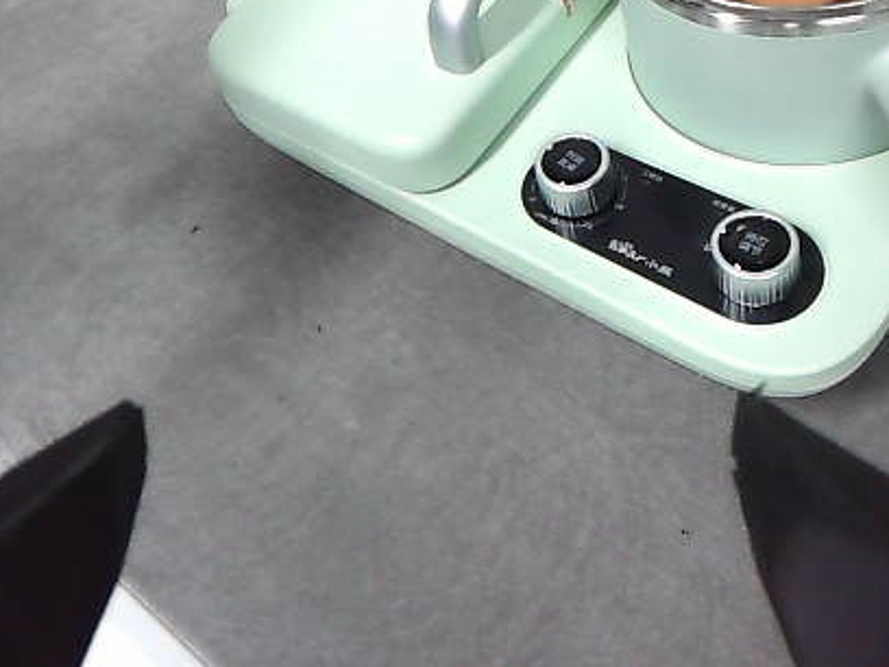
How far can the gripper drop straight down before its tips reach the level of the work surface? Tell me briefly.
To bring its tips level with the work surface, the hand must descend 29.7 centimeters.
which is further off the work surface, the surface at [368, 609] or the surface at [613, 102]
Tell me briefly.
Of the surface at [368, 609] and the surface at [613, 102], the surface at [613, 102] is higher.
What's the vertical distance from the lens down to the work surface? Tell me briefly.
The camera is 41.0 centimeters above the work surface.
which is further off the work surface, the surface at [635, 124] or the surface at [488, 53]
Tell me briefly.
Of the surface at [635, 124] and the surface at [488, 53], the surface at [488, 53] is higher.
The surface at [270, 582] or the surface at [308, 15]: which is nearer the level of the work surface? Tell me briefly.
Of the surface at [270, 582] and the surface at [308, 15], the surface at [270, 582] is lower.
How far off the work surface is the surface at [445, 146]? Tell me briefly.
Relative to the work surface, the height of the surface at [445, 146] is 7.8 centimeters.
